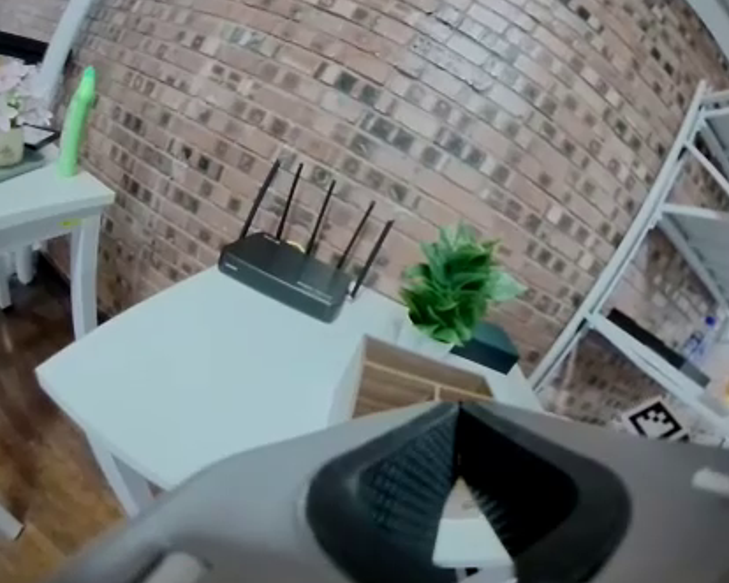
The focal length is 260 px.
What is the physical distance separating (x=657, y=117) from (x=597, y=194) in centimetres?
38.1

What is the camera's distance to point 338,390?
13.59 inches

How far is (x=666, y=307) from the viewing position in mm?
594

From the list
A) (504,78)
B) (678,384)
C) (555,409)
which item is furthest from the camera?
(555,409)

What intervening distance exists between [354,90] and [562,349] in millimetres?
946

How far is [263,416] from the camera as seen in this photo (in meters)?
0.304

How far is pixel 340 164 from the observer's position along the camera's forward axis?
641 millimetres

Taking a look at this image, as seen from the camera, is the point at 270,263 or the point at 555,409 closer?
the point at 270,263

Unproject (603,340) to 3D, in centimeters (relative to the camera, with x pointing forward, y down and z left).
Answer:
(68.4, 19.5, -81.9)

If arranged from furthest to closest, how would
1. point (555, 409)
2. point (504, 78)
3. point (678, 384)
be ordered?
point (555, 409) > point (504, 78) > point (678, 384)

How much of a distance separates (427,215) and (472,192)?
0.135 m

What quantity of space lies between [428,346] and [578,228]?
58.4cm

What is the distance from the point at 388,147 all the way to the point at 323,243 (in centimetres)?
30.2

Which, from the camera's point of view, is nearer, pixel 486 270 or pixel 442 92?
pixel 486 270

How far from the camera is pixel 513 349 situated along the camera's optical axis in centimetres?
61.4

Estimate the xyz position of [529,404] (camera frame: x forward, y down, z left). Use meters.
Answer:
(0.530, 0.283, -0.377)

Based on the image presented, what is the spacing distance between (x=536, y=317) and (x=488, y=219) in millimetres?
355

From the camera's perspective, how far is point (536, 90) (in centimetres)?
48.1

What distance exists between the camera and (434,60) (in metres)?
0.510

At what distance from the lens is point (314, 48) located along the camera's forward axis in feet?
1.789

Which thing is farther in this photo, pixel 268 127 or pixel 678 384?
pixel 268 127

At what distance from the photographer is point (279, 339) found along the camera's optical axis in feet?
1.404

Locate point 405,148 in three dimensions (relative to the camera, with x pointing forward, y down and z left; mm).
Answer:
(602, -354, -88)
